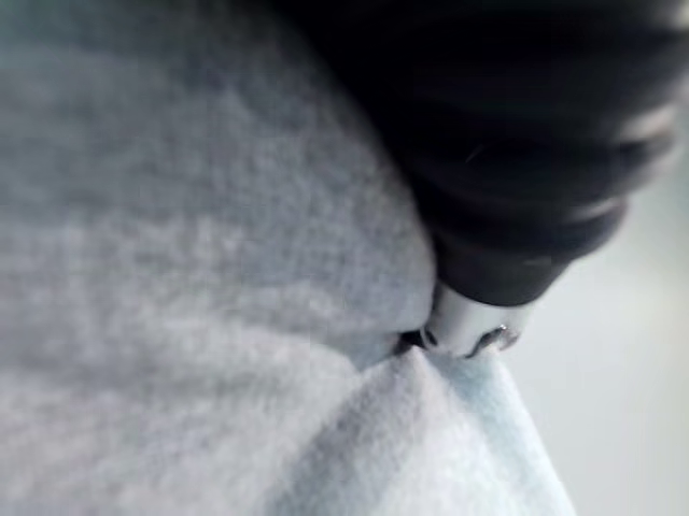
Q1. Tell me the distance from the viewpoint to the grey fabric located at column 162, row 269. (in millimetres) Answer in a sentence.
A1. The distance between the lens and the grey fabric located at column 162, row 269 is 53 mm.

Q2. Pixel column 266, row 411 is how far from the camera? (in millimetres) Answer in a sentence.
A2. In camera coordinates, pixel column 266, row 411 has a depth of 71 mm.

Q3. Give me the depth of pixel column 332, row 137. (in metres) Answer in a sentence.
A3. From where the picture was taken, pixel column 332, row 137 is about 0.062 m away.

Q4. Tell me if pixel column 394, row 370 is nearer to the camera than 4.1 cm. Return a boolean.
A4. False

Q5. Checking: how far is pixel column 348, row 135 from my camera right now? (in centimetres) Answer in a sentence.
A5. Relative to the camera, pixel column 348, row 135 sits at a depth of 6.4 cm.

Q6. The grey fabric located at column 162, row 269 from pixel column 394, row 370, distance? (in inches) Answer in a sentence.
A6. A straight line from the grey fabric located at column 162, row 269 to pixel column 394, row 370 would be 2.5 in long.

